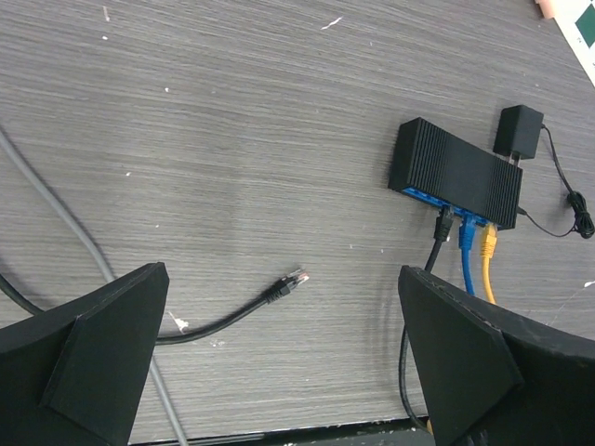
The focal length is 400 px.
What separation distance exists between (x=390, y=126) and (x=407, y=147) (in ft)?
0.100

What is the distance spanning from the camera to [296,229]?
359mm

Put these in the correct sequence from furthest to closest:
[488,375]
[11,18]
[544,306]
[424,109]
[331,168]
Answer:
[544,306] → [424,109] → [331,168] → [11,18] → [488,375]

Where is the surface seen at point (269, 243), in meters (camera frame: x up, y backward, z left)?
(-0.018, -0.351, 0.025)

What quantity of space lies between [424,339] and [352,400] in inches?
11.84

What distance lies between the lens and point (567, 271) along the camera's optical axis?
0.490 metres

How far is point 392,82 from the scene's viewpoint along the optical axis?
385 millimetres

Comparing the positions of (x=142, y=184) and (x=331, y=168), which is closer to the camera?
(x=142, y=184)

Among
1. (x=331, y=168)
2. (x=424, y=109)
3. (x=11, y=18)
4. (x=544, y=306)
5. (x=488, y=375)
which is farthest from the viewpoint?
(x=544, y=306)

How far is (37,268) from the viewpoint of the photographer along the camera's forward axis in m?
0.287

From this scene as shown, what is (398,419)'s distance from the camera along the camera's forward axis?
1.355ft

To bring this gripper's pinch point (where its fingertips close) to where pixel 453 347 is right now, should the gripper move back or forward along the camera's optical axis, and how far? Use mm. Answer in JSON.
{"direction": "back", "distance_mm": 46}

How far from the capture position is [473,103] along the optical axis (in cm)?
42.1

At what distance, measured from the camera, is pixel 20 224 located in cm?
28.2

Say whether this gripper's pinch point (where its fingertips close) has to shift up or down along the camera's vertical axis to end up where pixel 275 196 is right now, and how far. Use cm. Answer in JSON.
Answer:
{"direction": "up", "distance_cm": 4.2}

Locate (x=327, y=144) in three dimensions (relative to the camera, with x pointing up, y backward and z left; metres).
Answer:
(0.071, -0.365, -0.027)

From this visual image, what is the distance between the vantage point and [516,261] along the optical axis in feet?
1.503

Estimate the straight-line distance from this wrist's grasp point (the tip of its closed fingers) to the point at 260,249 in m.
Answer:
0.201

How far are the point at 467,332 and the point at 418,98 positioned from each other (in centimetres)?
34.6

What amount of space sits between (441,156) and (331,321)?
0.185 metres

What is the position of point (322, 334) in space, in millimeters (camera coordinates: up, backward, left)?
(-104, -375, -23)

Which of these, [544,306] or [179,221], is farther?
[544,306]

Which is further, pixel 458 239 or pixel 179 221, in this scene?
pixel 458 239

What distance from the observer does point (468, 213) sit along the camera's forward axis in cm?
39.7

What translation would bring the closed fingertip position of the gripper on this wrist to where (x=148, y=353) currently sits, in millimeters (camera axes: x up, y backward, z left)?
(-24, 19, 43)

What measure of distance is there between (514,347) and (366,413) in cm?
36.3

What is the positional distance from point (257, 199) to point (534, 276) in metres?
0.343
